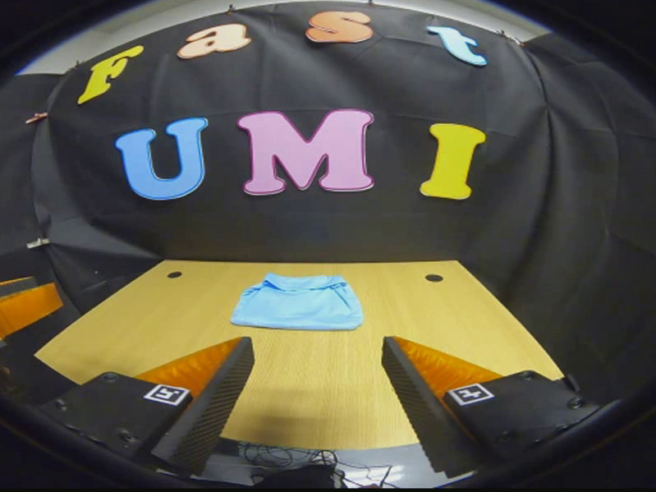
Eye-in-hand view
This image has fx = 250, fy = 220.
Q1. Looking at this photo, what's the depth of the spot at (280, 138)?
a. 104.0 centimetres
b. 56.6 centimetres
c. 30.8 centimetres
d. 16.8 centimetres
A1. b. 56.6 centimetres

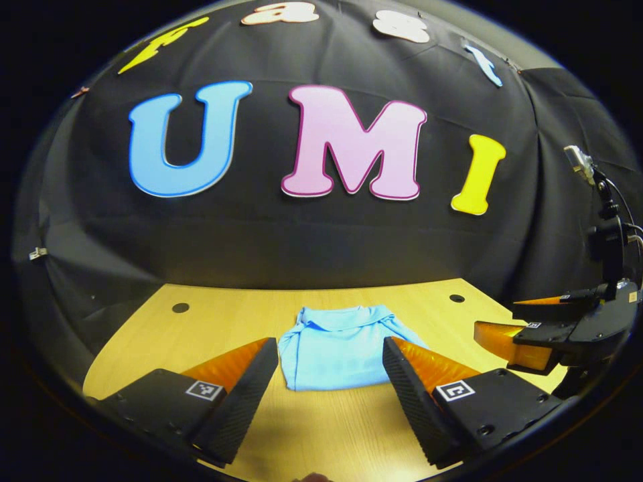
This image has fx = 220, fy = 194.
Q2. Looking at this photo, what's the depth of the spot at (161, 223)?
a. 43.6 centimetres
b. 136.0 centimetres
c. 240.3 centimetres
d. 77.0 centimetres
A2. a. 43.6 centimetres

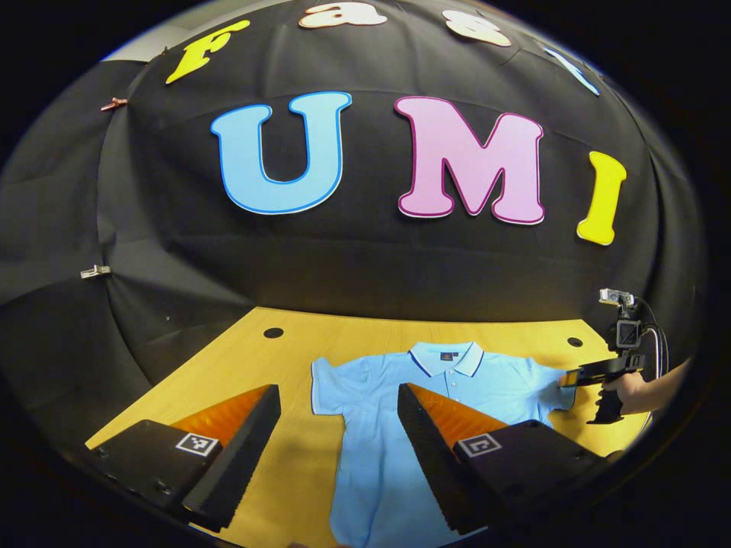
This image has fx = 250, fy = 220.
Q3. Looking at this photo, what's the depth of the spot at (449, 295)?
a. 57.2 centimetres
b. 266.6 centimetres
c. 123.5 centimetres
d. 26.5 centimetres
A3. a. 57.2 centimetres

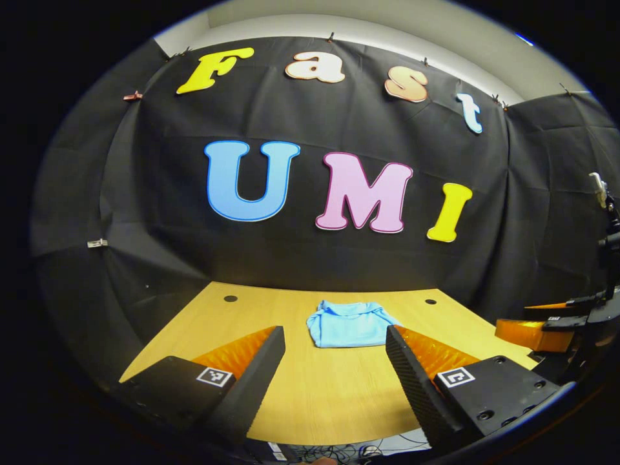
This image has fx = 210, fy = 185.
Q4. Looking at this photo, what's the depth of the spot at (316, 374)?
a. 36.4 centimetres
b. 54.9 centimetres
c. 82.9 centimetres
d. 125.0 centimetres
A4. a. 36.4 centimetres

